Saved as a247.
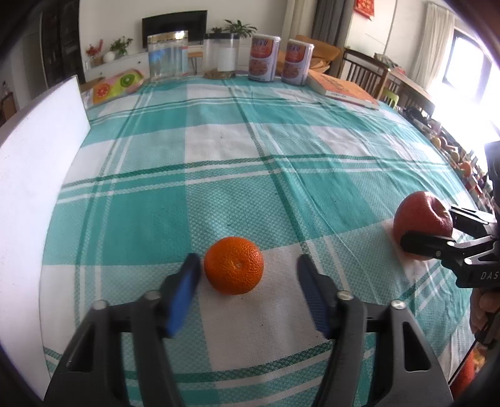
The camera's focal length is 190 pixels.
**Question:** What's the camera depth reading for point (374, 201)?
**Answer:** about 7.1 inches

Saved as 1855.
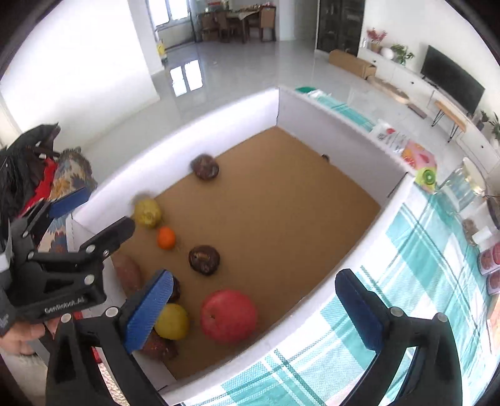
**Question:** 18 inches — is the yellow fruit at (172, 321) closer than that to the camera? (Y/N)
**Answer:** Y

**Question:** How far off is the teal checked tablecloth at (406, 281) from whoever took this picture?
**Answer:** about 9.1 inches

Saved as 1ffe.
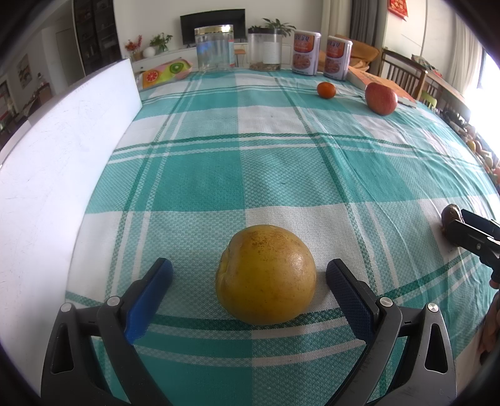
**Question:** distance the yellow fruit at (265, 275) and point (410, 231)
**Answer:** about 5.6 inches

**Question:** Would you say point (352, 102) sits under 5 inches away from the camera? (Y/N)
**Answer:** N

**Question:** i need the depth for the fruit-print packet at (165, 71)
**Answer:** about 13.0 inches

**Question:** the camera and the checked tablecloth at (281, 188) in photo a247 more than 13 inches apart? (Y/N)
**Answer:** N

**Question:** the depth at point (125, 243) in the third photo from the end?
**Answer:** about 4.9 inches

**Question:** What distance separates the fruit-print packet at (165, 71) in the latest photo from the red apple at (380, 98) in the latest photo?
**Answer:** about 17.4 inches

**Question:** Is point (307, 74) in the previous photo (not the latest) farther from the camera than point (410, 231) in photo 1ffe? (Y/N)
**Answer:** Y

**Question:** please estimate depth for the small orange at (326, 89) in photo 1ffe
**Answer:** about 10.5 inches

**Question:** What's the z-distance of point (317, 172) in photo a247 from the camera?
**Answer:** about 7.6 inches

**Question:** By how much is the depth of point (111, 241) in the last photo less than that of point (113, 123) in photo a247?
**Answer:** 4.2 inches

